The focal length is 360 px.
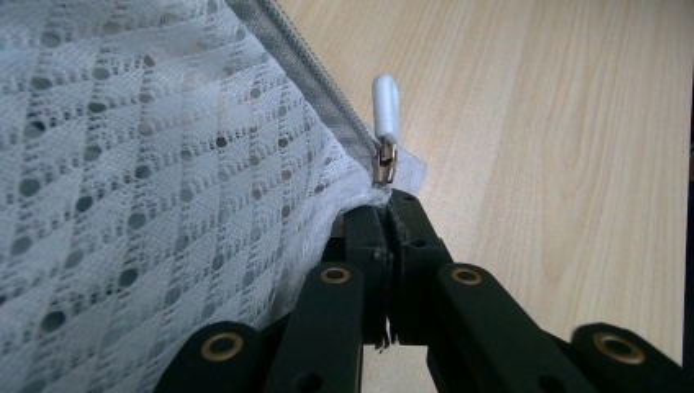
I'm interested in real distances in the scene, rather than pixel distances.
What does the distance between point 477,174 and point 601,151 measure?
7.0 cm

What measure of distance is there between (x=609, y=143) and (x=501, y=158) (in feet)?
0.207

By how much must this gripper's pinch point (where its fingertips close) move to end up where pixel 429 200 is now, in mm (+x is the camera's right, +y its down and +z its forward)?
(20, -6, 15)

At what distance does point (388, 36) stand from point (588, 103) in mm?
102

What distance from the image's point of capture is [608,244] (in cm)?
14.8

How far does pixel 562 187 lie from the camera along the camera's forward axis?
14.8 cm

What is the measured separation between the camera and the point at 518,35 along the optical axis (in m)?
0.162

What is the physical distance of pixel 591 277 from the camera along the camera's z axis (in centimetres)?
14.2

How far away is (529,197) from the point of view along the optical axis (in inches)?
5.58

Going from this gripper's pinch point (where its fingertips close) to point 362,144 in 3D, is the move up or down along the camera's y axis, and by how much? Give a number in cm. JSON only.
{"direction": "up", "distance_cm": 2.1}

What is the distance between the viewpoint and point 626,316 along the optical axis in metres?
0.142

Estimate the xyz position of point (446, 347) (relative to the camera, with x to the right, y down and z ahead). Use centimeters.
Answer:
(1.9, 2.9, 6.9)

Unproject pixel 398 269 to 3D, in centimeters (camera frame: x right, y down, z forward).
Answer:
(1.1, 1.5, 7.6)

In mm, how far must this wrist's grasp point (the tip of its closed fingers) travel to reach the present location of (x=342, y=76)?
55

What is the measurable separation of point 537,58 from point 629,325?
12.0 centimetres

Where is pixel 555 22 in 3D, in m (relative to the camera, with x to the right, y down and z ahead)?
(0.101, -0.085, 0.172)

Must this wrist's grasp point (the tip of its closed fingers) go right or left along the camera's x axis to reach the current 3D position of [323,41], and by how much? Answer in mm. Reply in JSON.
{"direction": "left", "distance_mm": 18}

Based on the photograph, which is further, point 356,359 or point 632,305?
point 632,305

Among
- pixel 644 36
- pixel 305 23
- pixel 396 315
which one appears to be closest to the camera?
pixel 396 315

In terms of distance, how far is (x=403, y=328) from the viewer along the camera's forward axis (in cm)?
7.7

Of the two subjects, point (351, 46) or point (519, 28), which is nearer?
point (351, 46)

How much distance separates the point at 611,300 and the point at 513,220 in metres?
0.054

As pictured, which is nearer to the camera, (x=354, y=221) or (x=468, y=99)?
(x=354, y=221)

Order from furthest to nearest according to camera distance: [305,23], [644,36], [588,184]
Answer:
[644,36], [588,184], [305,23]

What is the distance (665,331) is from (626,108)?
102 millimetres

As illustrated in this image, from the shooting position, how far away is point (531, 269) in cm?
13.4

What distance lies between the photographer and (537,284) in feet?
0.438
